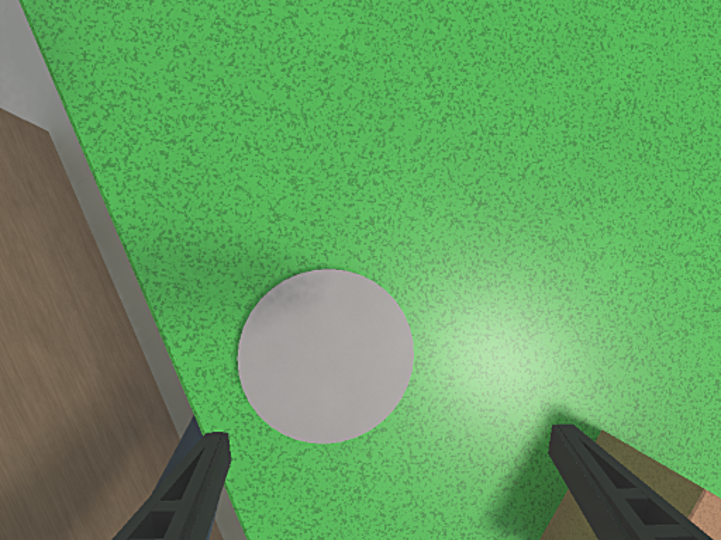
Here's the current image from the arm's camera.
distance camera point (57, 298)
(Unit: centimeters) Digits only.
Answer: 81
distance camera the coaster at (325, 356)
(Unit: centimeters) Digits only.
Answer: 23
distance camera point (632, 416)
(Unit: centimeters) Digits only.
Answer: 27
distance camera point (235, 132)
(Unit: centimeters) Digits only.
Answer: 23
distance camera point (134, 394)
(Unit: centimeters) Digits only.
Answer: 97
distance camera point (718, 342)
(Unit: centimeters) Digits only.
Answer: 27
